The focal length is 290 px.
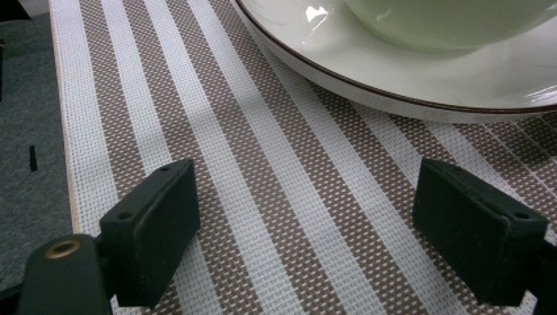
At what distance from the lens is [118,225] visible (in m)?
0.058

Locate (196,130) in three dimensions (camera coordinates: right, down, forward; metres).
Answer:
(-0.035, -0.011, 0.121)

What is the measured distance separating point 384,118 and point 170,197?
9.4 cm

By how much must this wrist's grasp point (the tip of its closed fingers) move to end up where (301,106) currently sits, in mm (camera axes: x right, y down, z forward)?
(0, -30, 14)

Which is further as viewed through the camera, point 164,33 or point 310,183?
point 164,33

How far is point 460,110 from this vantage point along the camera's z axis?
0.285 feet

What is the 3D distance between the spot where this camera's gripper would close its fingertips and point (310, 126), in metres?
0.023

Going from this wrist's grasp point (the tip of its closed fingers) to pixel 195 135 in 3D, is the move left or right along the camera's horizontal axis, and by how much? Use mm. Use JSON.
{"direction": "left", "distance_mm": 45}

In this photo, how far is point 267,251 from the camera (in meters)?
0.097

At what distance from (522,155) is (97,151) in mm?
173

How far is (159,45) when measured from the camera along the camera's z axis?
14.7 cm

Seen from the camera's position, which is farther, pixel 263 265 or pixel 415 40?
pixel 415 40

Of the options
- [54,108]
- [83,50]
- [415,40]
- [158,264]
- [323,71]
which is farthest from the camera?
[54,108]

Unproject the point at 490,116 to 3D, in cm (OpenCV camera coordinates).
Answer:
(6.6, -1.3, 8.8)

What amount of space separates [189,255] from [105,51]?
4.54 inches

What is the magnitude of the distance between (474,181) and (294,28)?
0.108 m

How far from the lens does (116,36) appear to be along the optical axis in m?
0.150

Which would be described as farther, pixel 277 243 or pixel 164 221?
pixel 277 243

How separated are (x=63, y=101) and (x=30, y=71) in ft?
4.256

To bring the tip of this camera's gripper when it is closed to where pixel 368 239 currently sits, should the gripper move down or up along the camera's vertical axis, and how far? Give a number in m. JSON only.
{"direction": "down", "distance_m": 0.021}

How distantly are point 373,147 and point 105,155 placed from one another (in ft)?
0.358

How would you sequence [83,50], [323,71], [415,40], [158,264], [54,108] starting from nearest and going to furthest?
[158,264] < [323,71] < [415,40] < [83,50] < [54,108]

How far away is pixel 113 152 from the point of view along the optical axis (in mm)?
115

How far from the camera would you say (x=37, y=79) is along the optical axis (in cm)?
105.0

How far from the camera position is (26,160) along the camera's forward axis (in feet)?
2.876

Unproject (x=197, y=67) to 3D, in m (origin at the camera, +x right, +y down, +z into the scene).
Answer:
(-0.040, -0.044, 0.139)

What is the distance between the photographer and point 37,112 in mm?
974
